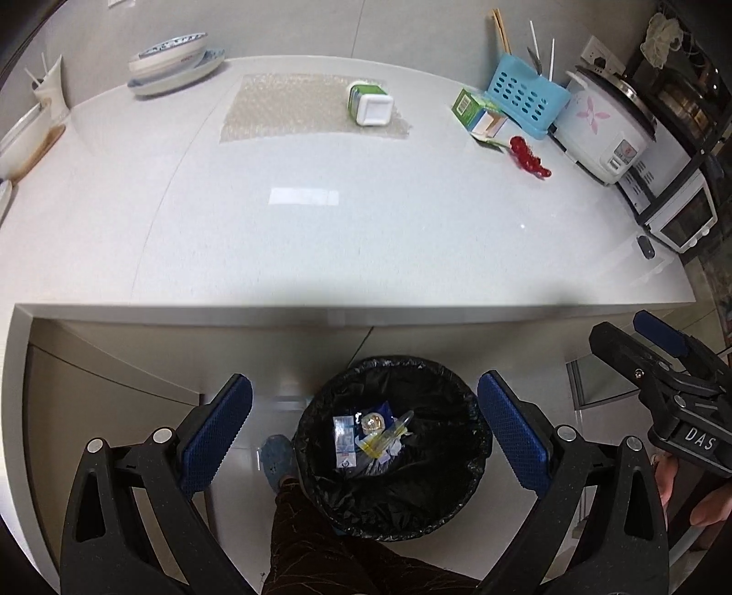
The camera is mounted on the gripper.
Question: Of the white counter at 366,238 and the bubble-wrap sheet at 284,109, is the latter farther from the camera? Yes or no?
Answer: Yes

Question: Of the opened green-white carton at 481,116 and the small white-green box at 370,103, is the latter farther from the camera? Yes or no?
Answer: No

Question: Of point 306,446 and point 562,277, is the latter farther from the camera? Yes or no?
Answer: No

